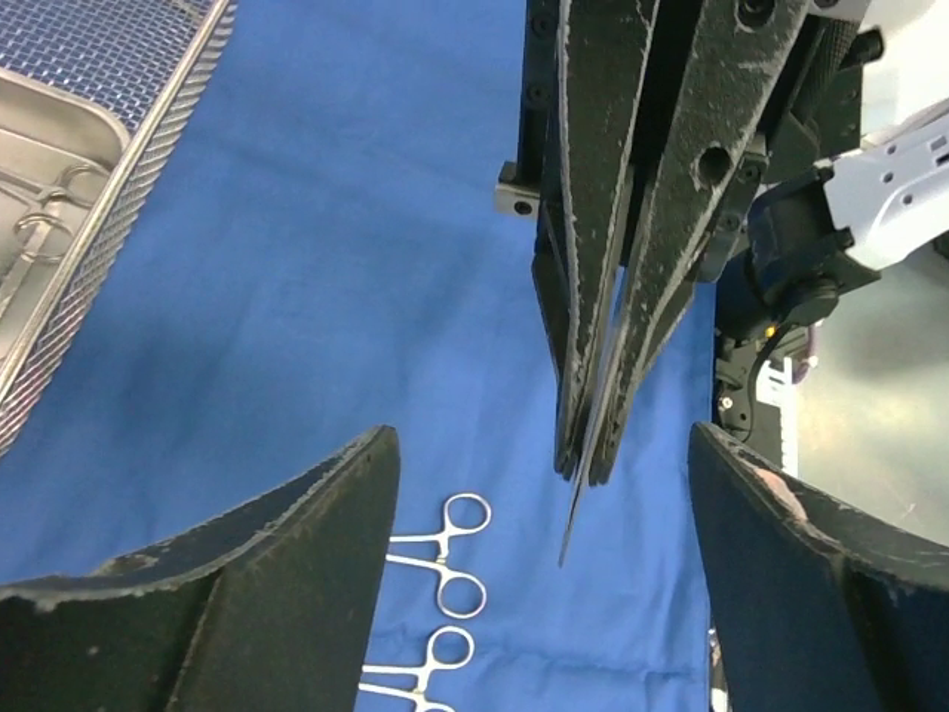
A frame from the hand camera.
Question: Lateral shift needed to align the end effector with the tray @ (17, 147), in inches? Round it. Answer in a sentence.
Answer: The lateral move that lines the hand up with the tray @ (17, 147) is 11 inches left.

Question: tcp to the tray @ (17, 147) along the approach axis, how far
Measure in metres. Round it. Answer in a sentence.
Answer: In the pointing direction, the distance still to close between the jaws and the tray @ (17, 147) is 0.22 metres.

